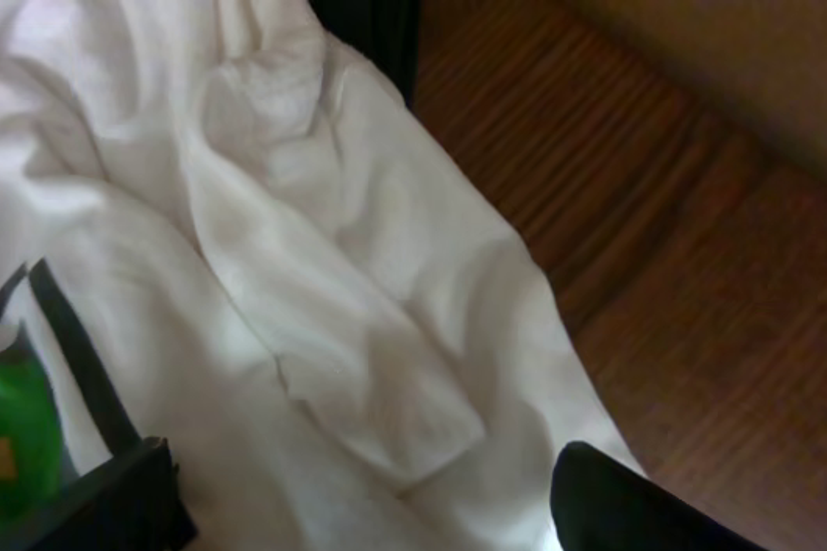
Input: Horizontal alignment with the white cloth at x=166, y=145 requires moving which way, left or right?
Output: left
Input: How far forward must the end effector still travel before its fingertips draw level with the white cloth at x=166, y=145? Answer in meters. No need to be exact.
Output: about 0.05m
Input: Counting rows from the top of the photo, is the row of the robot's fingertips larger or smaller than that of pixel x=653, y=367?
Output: larger
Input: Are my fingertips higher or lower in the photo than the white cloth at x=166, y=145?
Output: lower
